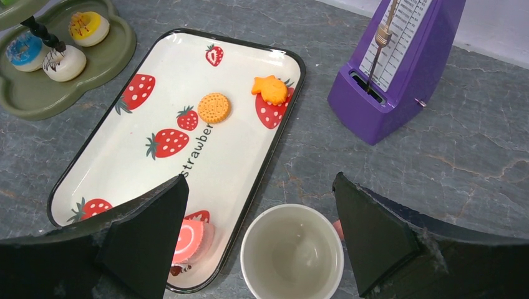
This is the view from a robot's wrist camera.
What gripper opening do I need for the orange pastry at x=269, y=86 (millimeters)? About 37 mm, judging by the image.
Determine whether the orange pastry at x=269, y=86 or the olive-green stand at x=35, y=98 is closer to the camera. The orange pastry.
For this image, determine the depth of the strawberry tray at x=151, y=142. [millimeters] It's roughly 390 mm from the lens.
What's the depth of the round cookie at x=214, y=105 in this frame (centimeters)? Approximately 39 cm.
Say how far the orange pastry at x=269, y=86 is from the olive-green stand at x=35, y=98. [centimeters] Best guess: 40 cm.
